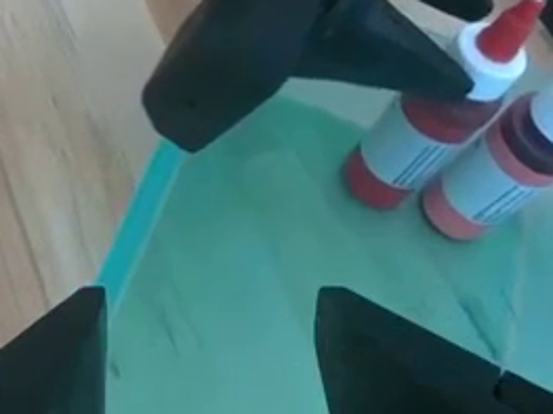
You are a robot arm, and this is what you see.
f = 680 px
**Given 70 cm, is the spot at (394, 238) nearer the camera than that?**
Yes

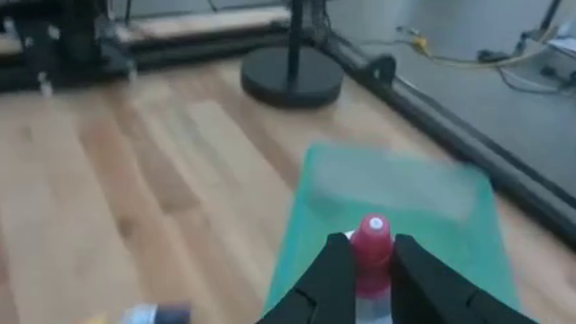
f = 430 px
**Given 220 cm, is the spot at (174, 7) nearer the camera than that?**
No

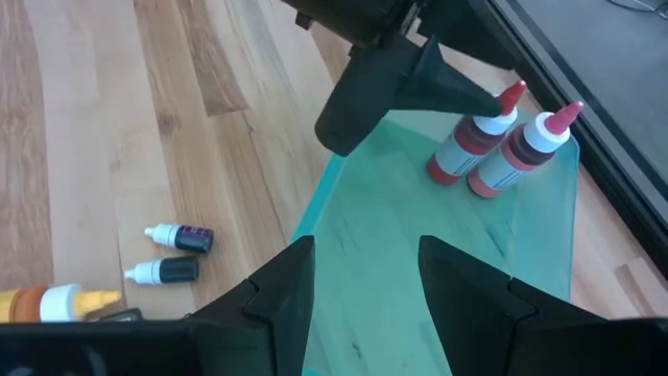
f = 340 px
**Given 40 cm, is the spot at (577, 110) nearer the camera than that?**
Yes

